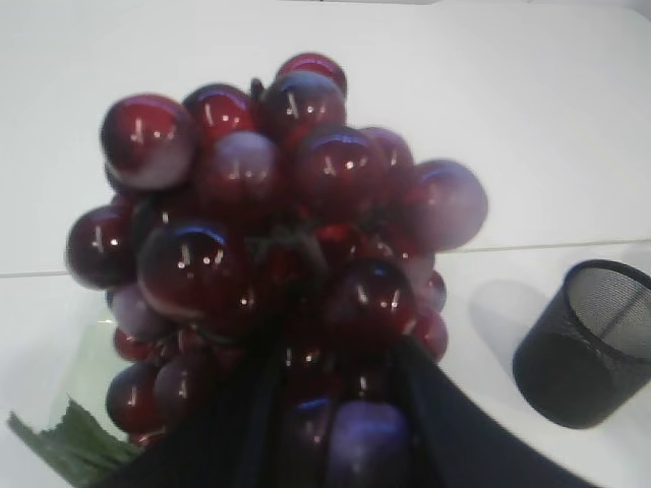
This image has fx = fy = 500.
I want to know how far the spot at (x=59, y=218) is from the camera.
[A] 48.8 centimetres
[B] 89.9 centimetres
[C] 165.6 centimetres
A
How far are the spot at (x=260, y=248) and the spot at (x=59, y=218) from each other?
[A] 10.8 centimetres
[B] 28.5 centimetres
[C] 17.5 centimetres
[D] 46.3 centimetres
D
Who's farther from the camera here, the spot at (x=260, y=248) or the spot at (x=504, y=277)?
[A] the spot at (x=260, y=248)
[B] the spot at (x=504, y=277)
B
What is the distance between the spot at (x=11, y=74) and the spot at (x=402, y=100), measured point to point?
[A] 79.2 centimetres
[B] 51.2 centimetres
B
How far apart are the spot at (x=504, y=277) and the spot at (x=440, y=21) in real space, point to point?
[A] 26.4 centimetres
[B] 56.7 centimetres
B
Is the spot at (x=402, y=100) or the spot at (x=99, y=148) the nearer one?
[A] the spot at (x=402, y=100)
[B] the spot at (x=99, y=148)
B
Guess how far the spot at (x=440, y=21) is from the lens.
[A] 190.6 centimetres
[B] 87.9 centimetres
B
